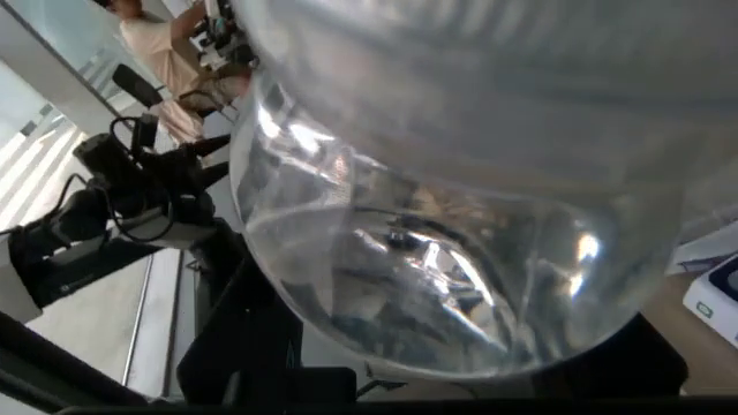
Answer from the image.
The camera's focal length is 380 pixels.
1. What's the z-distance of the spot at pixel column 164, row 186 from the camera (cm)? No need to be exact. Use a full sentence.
The spot at pixel column 164, row 186 sits about 64 cm away.
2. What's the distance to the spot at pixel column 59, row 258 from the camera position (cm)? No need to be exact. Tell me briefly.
Roughly 60 cm from the viewpoint.
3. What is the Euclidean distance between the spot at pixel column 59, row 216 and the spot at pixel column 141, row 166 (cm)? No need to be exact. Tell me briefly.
That's roughly 14 cm.
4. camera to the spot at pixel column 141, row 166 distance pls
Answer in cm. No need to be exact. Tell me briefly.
Roughly 62 cm.
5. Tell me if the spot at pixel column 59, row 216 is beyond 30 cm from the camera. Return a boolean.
True
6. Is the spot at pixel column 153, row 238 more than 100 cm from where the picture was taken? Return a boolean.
False
